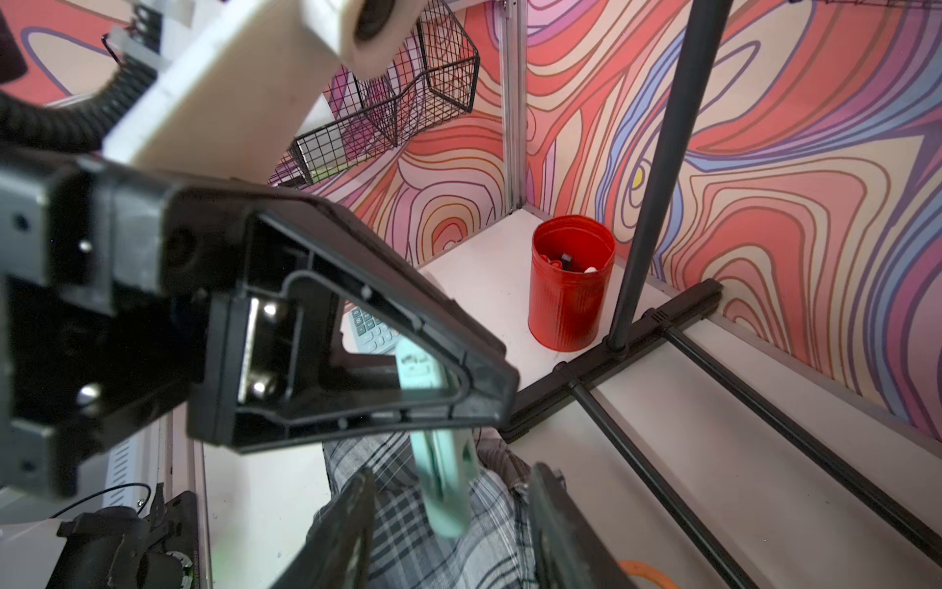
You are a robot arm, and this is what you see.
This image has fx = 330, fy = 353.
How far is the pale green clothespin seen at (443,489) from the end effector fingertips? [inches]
0.3 inches
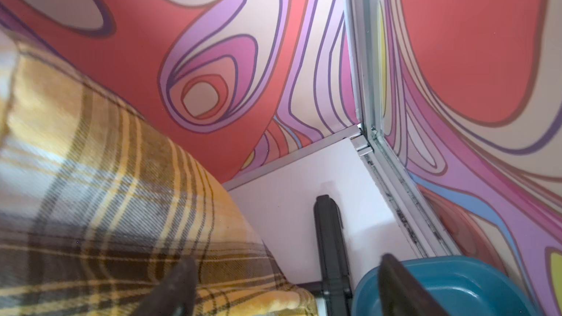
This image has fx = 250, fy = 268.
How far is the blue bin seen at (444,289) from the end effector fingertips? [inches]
11.8 inches
